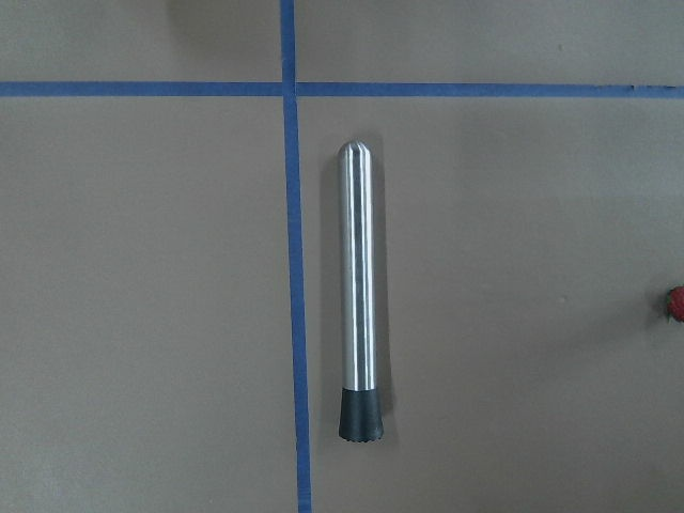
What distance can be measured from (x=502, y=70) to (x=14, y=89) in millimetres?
343

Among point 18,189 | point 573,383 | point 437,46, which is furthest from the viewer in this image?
point 573,383

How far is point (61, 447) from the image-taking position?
34.4cm

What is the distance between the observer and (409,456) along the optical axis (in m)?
0.375

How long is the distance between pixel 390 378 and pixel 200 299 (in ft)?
0.493

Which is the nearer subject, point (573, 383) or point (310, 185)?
point (310, 185)

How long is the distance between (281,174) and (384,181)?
0.075m

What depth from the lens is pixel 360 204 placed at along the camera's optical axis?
0.347m

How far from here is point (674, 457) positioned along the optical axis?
15.86 inches

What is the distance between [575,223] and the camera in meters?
0.384

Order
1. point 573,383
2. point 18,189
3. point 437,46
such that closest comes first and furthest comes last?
point 18,189 < point 437,46 < point 573,383

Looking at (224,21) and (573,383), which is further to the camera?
(573,383)

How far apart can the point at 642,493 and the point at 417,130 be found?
0.343 m

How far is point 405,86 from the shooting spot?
36.3 cm

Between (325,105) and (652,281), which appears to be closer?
(325,105)

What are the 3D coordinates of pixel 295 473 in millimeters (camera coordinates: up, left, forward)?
(-158, 35, 365)

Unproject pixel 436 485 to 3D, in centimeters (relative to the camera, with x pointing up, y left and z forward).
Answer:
(-17.3, -7.2, 37.9)

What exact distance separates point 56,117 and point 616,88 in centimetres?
40.9

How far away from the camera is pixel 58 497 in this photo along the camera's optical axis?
1.131ft

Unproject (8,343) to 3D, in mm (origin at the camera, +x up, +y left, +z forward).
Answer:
(-57, 227, 336)

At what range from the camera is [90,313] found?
342mm

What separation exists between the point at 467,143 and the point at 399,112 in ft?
0.185

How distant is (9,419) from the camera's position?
339 millimetres
